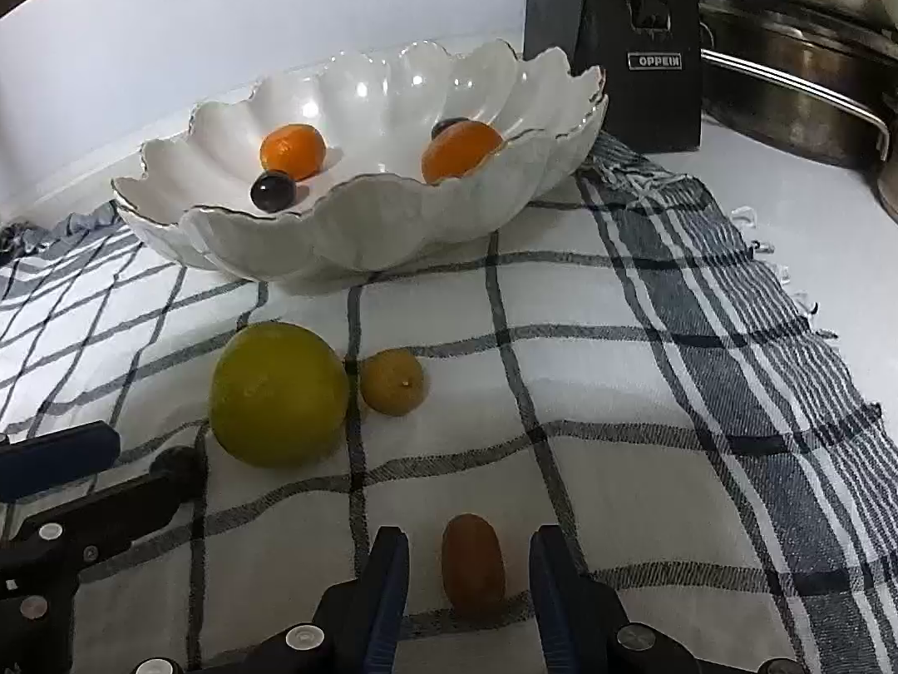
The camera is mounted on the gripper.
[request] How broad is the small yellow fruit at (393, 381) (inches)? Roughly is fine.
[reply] 1
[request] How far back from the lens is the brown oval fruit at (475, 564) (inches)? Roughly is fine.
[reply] 5
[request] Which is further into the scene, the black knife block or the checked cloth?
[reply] black knife block
